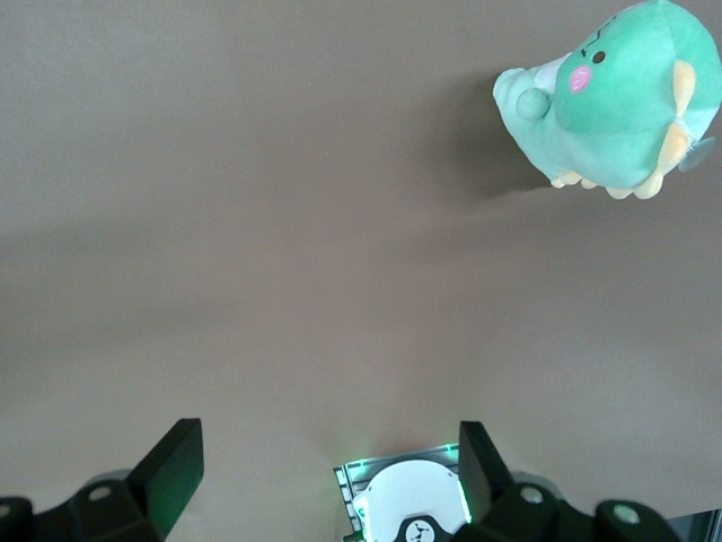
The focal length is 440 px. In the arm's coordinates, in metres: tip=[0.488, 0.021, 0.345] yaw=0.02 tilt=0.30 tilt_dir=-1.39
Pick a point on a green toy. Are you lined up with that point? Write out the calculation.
Green toy: pixel (621, 112)
Going straight down, the gripper lands at: (334, 201)
Offset right in the picture ≈ 0.200 m
Offset up in the picture ≈ 0.102 m
Picture right, in the arm's axes = (cos(yaw), sin(yaw)) = (cos(0.02), sin(0.02)) = (1.000, 0.020)
Picture up, in the arm's axes = (-sin(yaw), cos(yaw)) = (-0.020, 1.000)
Move = offset right × picture right + offset up × picture up = 0.200 × (1.000, 0.020) + 0.102 × (-0.020, 1.000) = (0.198, 0.106) m
Goal = tip + move = (0.488, 0.021) + (0.198, 0.106) = (0.686, 0.127) m
Distance to move = √(0.198² + 0.106²) = 0.225 m
Lined up (within 0.02 m)? 0.225 ≥ 0.02, so no
